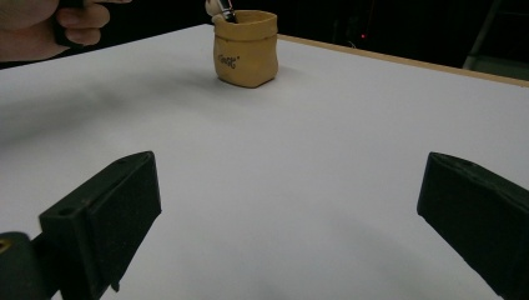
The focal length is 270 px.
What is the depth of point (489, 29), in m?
1.271
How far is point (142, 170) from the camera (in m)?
0.078
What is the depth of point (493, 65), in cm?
132.3
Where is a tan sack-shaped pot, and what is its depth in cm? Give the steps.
Location: (245, 55)
Opposite edges: (213, 48), (275, 48)
Span in the image = 275 − 213 = 62 px
True span ≈ 7.6 cm
Distance = focal length × true span / span in the image = 270 × 7.6 / 62 = 33.1 cm
